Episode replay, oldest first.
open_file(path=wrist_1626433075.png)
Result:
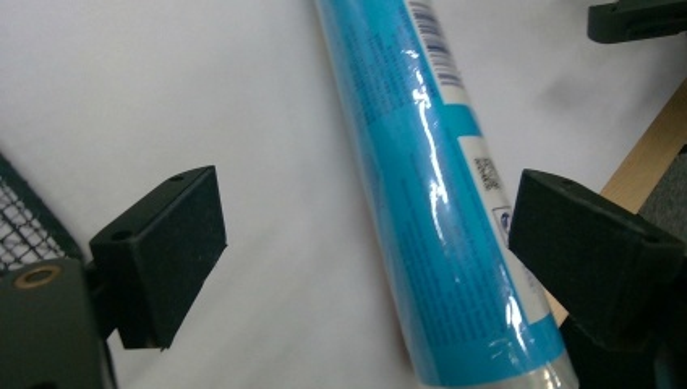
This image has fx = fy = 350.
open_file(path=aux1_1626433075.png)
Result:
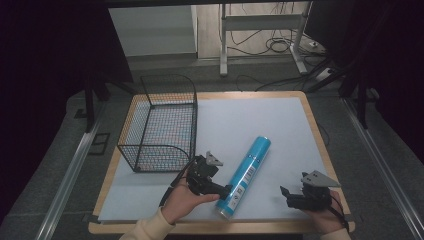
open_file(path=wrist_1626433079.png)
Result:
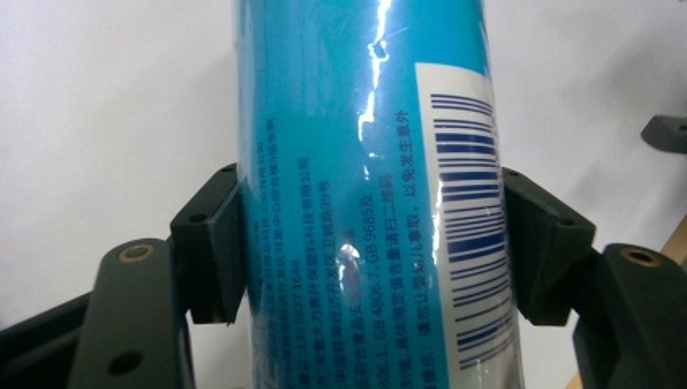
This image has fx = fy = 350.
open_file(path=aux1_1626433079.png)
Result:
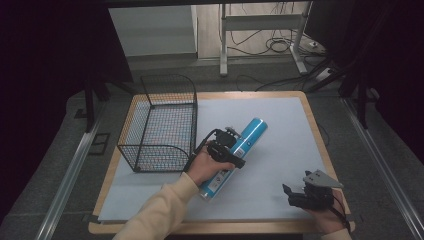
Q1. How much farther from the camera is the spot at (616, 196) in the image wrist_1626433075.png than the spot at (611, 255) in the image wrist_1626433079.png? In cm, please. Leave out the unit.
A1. 13.7

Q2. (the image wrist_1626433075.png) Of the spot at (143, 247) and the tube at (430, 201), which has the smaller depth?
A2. spot at (143, 247)

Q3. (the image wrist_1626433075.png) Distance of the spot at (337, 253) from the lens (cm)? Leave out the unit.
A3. 18.6

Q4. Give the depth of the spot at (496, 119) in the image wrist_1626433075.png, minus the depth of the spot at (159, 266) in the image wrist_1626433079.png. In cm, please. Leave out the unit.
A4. 14.7

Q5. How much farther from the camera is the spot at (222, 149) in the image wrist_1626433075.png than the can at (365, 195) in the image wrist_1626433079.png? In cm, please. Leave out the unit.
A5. 12.5

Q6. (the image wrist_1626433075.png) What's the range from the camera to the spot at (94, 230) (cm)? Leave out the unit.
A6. 17.4

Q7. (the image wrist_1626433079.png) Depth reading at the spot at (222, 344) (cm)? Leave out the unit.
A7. 16.6

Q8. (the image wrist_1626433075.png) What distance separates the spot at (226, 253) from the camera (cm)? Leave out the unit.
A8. 18.0

